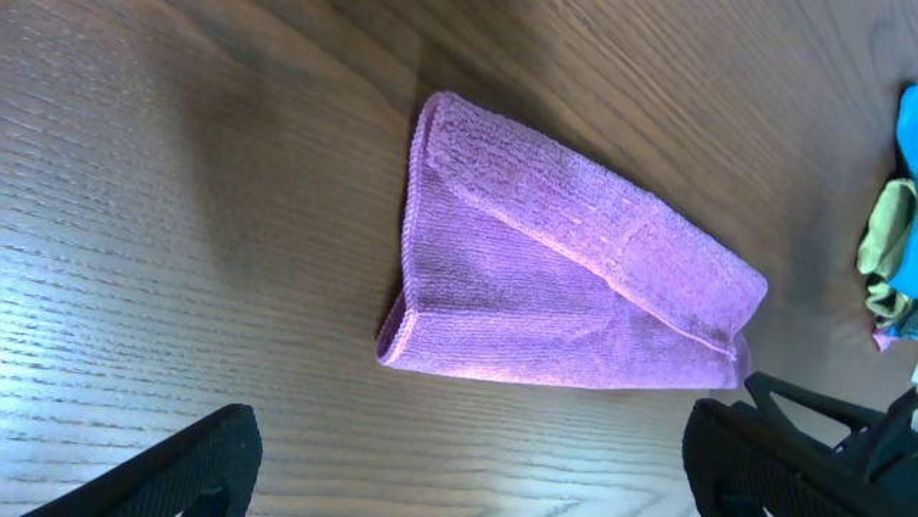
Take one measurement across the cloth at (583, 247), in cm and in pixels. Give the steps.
Physical size ~ 12.1 cm
Endpoints: (561, 385), (597, 165)
Apparent size = sqrt((597 - 561)**2 + (385 - 165)**2) = 223 px
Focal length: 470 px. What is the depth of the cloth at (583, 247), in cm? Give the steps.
Distance = focal length * physical size / apparent size = 470 * 12.1 / 223 = 25.5 cm
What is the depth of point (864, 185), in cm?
47.2
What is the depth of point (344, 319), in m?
0.202
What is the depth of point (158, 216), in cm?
15.7
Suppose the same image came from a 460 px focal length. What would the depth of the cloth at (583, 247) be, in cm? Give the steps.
Distance = focal length * physical size / apparent size = 460 * 12.1 / 223 = 25.0 cm
